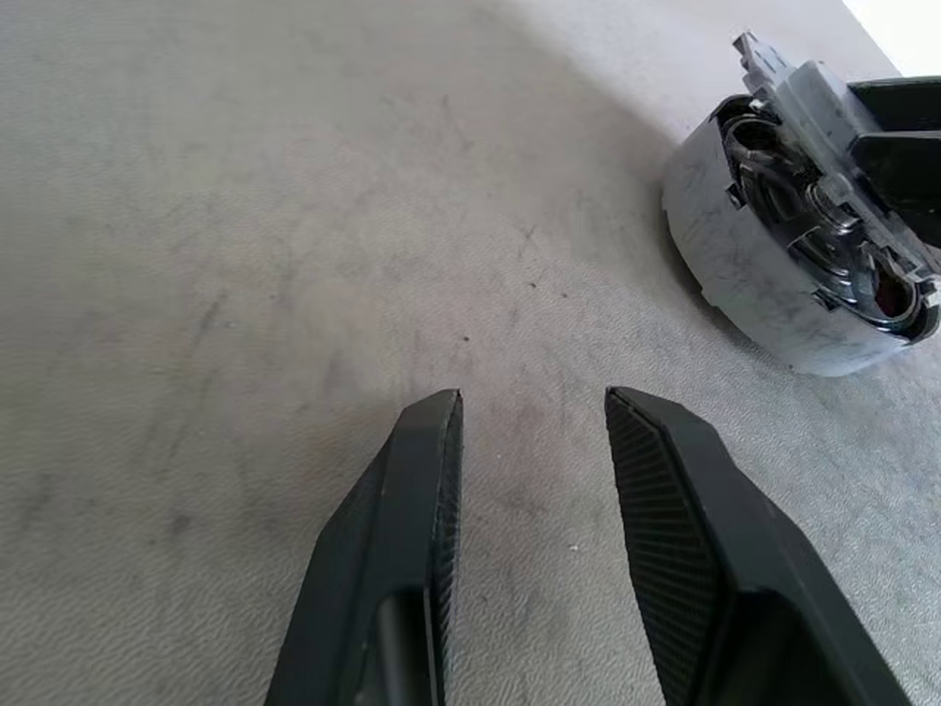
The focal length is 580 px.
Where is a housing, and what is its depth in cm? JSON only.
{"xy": [750, 249], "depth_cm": 15.9}
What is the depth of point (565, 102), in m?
0.191
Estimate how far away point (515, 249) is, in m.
0.143
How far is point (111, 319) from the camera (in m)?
0.093
